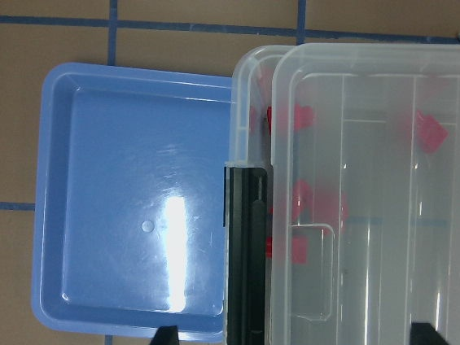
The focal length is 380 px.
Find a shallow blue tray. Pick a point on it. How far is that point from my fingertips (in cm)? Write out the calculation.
Where the fingertips would meet: at (291, 332), depth ≈ 16.0 cm
Shallow blue tray: at (133, 150), depth ≈ 48.7 cm
Ahead = object depth - fingertip depth = 48.7 - 16.0 = 32.7 cm
Right of the fingertips ≈ -18.0 cm
Down from the fingertips ≈ -11.8 cm
Straight-line distance = sqrt(ahead^2 + right^2 + down^2) = sqrt(32.7^2 + (-18.0)^2 + (-11.8)^2) = 39.1 cm
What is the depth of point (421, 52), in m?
0.302
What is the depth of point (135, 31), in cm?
47.9
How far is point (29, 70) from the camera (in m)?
0.481
